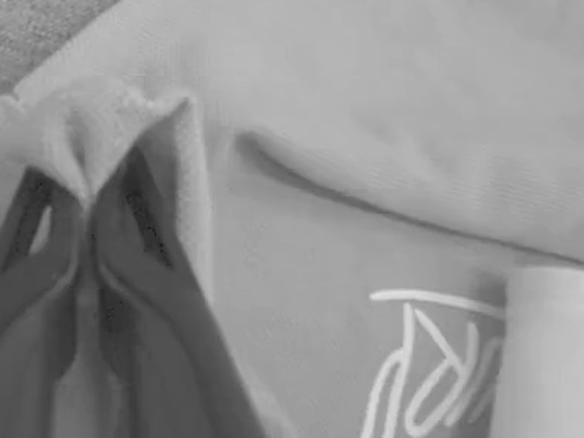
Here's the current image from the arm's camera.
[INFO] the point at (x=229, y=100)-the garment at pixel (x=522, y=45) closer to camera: point at (x=229, y=100)
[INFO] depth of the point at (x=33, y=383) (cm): 6.7
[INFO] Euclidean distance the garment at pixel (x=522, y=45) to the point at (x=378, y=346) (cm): 8.8
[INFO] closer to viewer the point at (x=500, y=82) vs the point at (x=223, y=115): point at (x=223, y=115)
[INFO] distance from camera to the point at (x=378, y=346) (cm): 15.4
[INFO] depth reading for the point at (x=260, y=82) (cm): 15.0
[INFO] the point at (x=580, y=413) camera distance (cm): 15.1
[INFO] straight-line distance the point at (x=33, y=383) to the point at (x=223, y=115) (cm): 8.5
